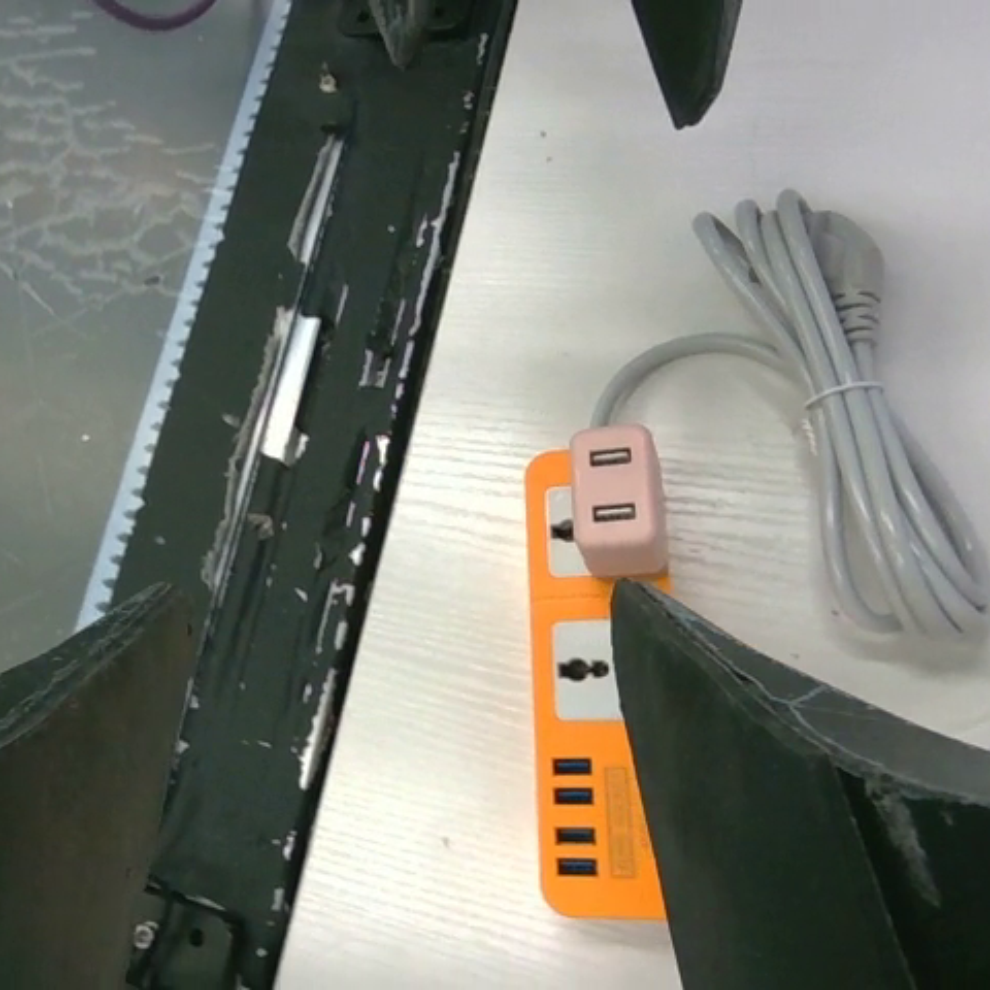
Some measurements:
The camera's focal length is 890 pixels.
If the plug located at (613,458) were picked up and set down at the white strip located at (128,500), it would have traveled across the image to the left.
Toward the white strip located at (128,500), the socket strip located at (595,846) must move in the image in this vertical direction: up.
the on-screen vertical direction for getting the socket strip located at (595,846) to the plug is up
In this photo, the way the white strip located at (128,500) must go, left or right, to reach the socket strip located at (595,846) is right.
Judged by distance to the camera, the plug versus the white strip located at (128,500) is closer.
